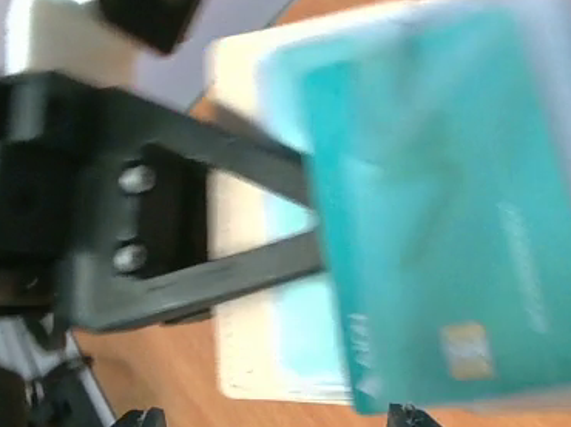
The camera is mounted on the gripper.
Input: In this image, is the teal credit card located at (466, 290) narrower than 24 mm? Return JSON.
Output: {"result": false}
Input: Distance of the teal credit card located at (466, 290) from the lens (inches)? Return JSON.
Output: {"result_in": 4.9}
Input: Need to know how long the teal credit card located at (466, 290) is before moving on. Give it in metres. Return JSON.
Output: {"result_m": 0.084}
